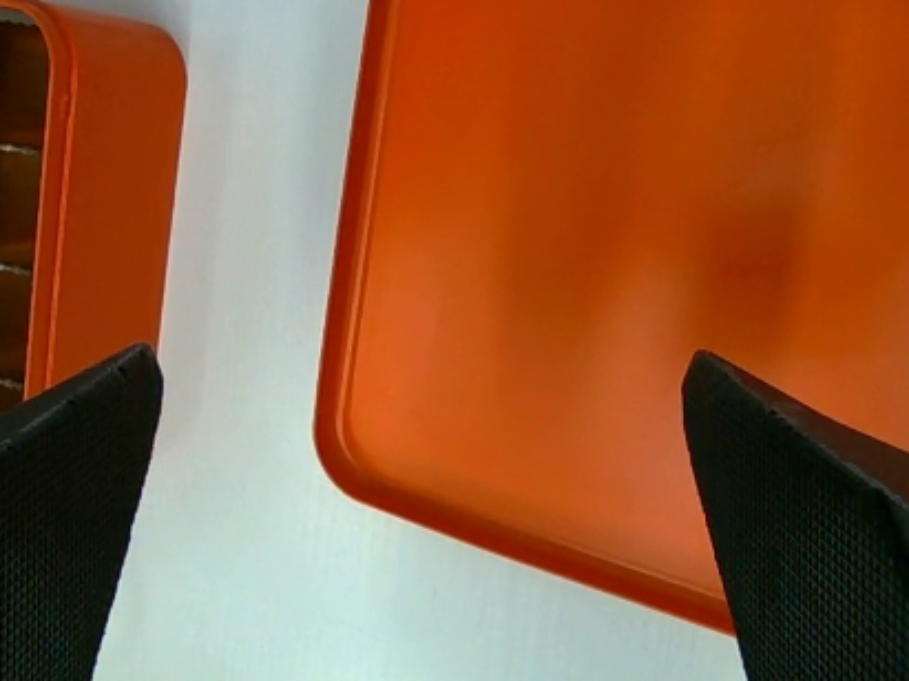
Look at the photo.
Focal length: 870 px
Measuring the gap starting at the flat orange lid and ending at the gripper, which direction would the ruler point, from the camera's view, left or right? Left
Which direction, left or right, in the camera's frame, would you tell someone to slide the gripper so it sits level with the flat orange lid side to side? Right
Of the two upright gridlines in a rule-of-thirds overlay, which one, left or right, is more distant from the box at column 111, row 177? Right
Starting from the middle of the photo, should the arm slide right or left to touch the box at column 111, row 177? Left
